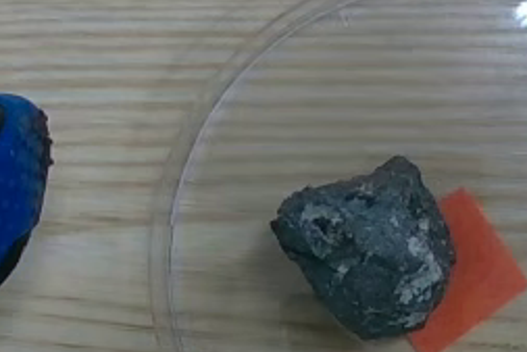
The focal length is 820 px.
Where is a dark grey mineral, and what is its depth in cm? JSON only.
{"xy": [369, 236], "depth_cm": 11.5}
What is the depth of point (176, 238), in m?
0.14
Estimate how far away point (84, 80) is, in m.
0.14
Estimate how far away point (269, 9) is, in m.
0.14
